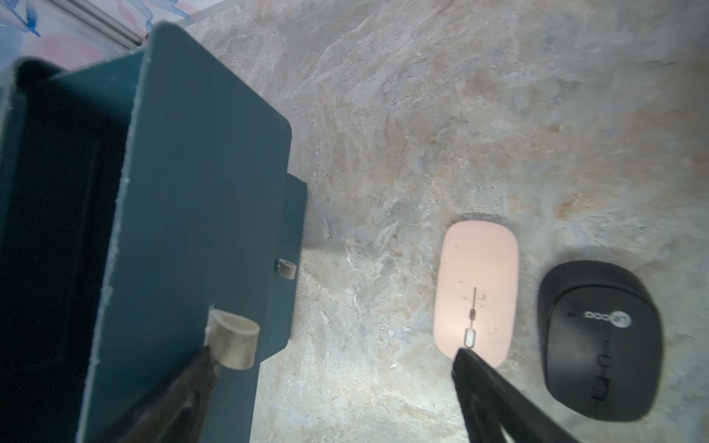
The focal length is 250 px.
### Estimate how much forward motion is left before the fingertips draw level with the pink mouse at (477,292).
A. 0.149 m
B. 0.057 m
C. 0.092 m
C.

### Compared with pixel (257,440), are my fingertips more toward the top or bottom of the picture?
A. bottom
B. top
B.

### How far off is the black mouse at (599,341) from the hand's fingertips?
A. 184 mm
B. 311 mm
A.

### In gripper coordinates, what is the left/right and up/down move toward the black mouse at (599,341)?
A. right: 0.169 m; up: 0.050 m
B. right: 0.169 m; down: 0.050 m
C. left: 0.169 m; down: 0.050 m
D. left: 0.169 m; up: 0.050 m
B.

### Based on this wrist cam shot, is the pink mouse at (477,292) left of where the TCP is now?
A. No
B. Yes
A.

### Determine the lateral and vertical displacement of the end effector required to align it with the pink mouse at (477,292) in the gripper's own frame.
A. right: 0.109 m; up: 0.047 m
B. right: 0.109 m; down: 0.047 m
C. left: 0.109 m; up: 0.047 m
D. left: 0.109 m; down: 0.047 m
B.

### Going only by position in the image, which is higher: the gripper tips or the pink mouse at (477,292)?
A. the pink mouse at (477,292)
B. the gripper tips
A.

